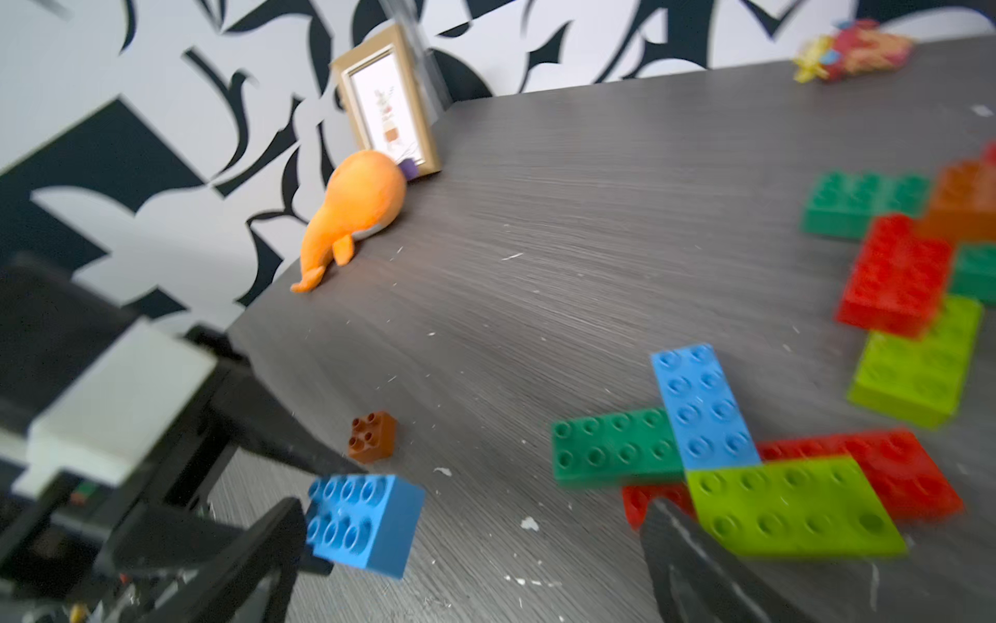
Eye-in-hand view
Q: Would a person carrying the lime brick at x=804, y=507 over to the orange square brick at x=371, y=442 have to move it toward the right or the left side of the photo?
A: left
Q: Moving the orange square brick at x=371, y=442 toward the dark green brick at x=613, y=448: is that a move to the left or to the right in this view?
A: right
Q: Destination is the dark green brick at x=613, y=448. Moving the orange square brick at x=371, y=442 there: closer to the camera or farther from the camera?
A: closer
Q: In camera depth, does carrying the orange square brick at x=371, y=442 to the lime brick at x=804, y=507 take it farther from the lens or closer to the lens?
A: closer
